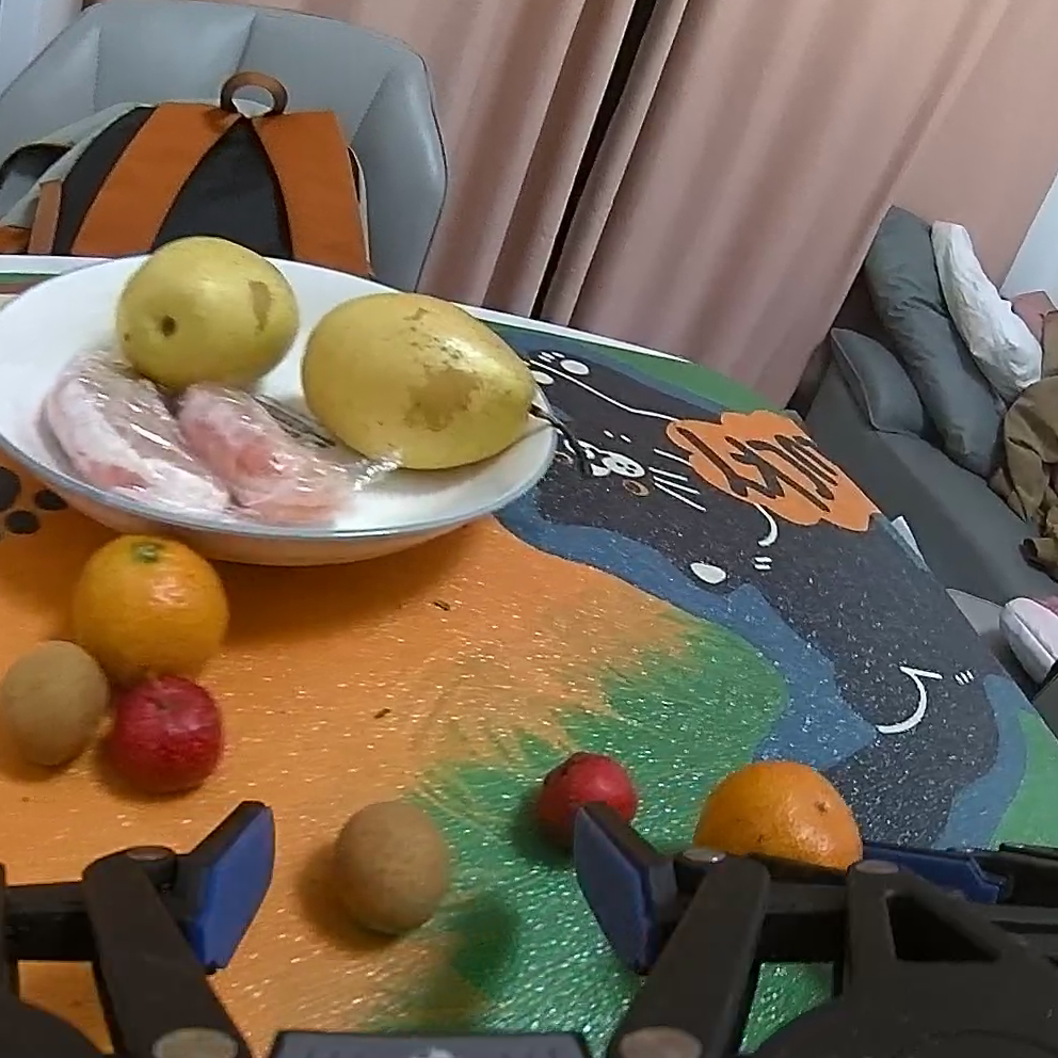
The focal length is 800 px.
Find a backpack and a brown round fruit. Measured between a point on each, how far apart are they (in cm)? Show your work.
Backpack: at (125, 180), depth ~ 56.4 cm
Brown round fruit: at (391, 853), depth ~ 15.8 cm
Difference across the image ~ 49.6 cm
Depth difference = 56.4 - 15.8 = 40.6 cm
Straight-line distance = sqrt(difference across the image**2 + depth difference**2) = sqrt(49.6**2 + 40.6**2) = 64.1 cm
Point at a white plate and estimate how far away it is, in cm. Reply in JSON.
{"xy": [65, 315], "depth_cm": 26.6}
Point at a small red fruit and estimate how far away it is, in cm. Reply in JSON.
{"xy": [166, 734], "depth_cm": 16.8}
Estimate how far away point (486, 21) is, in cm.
114.1
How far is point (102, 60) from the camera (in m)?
0.60
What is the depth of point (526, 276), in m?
1.52
